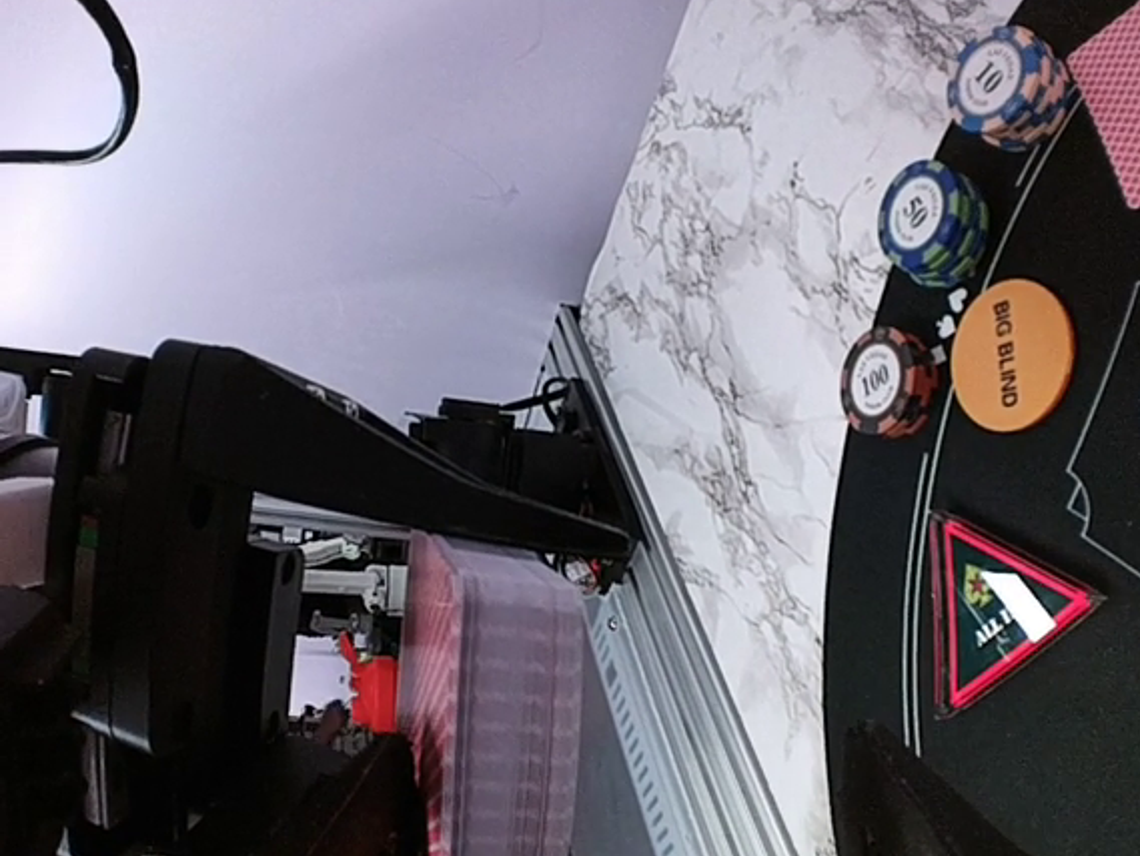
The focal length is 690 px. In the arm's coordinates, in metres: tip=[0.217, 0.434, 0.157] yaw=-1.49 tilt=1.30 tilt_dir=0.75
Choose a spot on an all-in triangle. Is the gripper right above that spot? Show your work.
All-in triangle: at (1004, 604)
Going straight down, the gripper lands at: (1105, 687)
Error right in the picture ≈ -0.029 m
Error up in the picture ≈ 0.030 m
Picture right, in the arm's axes = (cos(yaw), sin(yaw)) = (cos(-1.49), sin(-1.49)) = (0.081, -0.997)
Picture up, in the arm's axes = (-sin(yaw), cos(yaw)) = (0.997, 0.081)
Move = error right · picture right + error up · picture up = -0.029 · (0.081, -0.997) + 0.030 · (0.997, 0.081) = (0.028, 0.031) m
Target = tip + move = (0.217, 0.434) + (0.028, 0.031) = (0.245, 0.465) m
Distance to move = √(0.028² + 0.031²) = 0.042 m
Lined up (within 0.02 m)? 0.042 ≥ 0.02, so no
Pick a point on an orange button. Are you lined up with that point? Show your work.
Orange button: at (1012, 347)
Going straight down, the gripper lands at: (1105, 687)
Error right in the picture ≈ -0.007 m
Error up in the picture ≈ 0.107 m
Picture right, in the arm's axes = (cos(yaw), sin(yaw)) = (cos(-1.49), sin(-1.49)) = (0.081, -0.997)
Picture up, in the arm's axes = (-sin(yaw), cos(yaw)) = (0.997, 0.081)
Move = error right · picture right + error up · picture up = -0.007 · (0.081, -0.997) + 0.107 · (0.997, 0.081) = (0.106, 0.016) m
Target = tip + move = (0.217, 0.434) + (0.106, 0.016) = (0.323, 0.450) m
Distance to move = √(0.106² + 0.016²) = 0.107 m
Lined up (within 0.02 m)? 0.107 ≥ 0.02, so no
